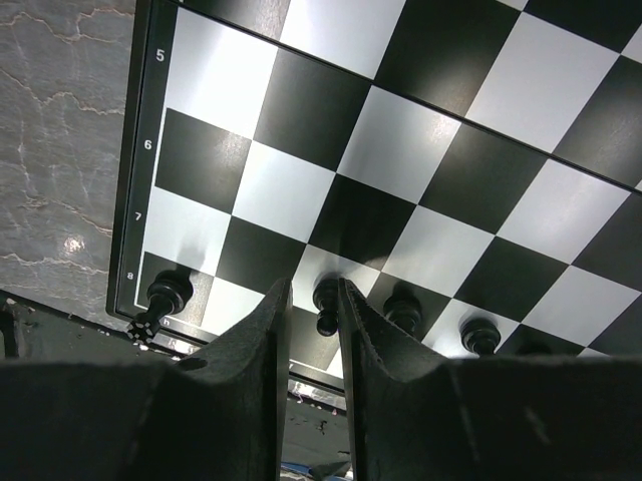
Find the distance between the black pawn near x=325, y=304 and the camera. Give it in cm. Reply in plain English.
Measured from the camera, the black pawn near x=325, y=304 is 16.1 cm away.

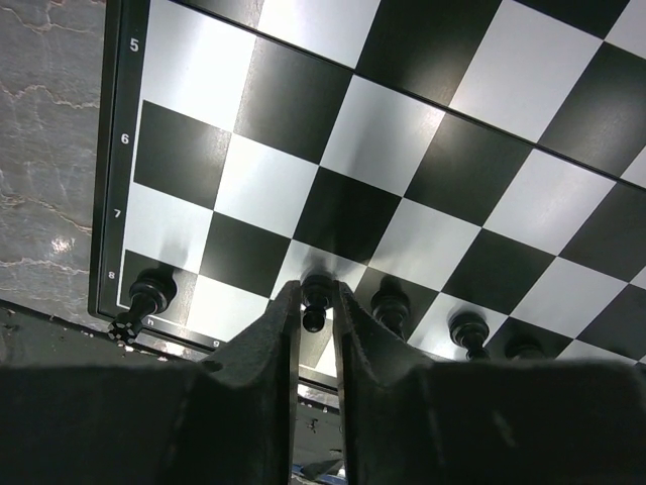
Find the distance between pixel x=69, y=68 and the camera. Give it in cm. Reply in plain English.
Measured from the camera, pixel x=69, y=68 is 14.4 cm away.

